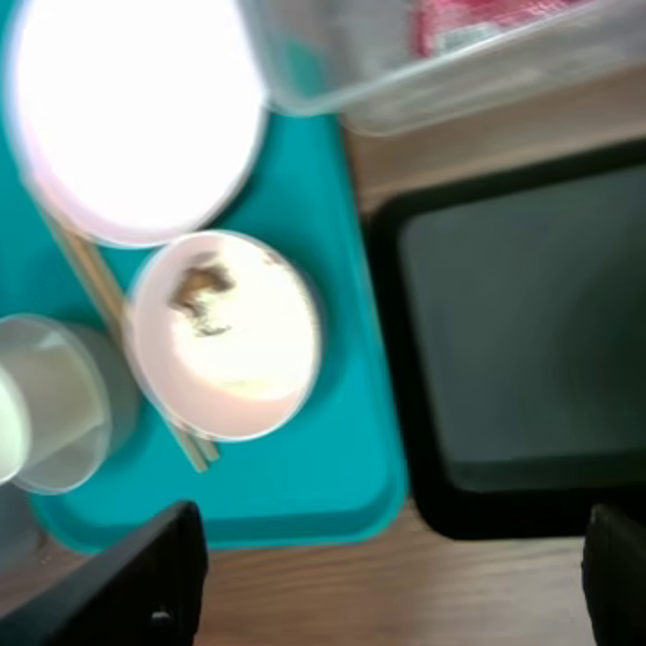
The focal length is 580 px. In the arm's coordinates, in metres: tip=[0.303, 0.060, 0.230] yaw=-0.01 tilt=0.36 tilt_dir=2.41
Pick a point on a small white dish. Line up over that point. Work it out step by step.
Small white dish: pixel (135, 88)
Going straight down, the gripper lands at: (513, 306)
Gap right in the picture ~ -0.239 m
Gap up in the picture ~ 0.127 m
Picture right, in the arm's axes = (cos(yaw), sin(yaw)) = (cos(-0.01), sin(-0.01)) = (1.000, -0.010)
Picture up, in the arm's axes = (-sin(yaw), cos(yaw)) = (0.010, 1.000)
Move = gap right * picture right + gap up * picture up = -0.239 * (1.000, -0.010) + 0.127 * (0.010, 1.000) = (-0.238, 0.129) m
Target = tip + move = (0.303, 0.060) + (-0.238, 0.129) = (0.065, 0.189) m
Distance to move = sqrt((-0.238)**2 + 0.129**2) = 0.271 m
Lined up before the move (within 0.02 m)? 0.271 >= 0.02, so no
